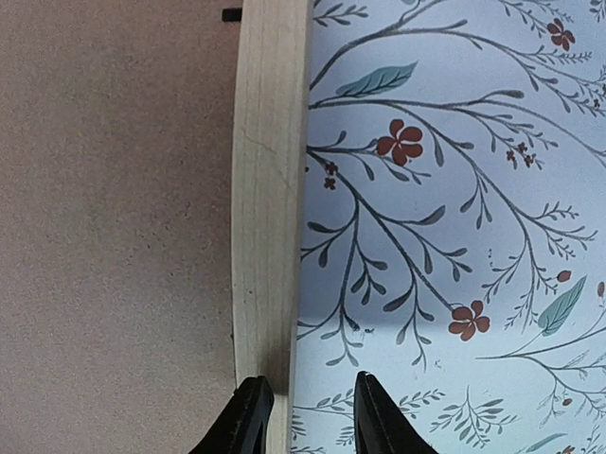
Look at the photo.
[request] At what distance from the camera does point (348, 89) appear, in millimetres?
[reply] 101
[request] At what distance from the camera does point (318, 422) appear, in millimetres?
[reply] 131
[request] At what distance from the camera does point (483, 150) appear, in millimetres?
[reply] 101
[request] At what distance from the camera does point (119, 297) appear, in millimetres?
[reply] 105
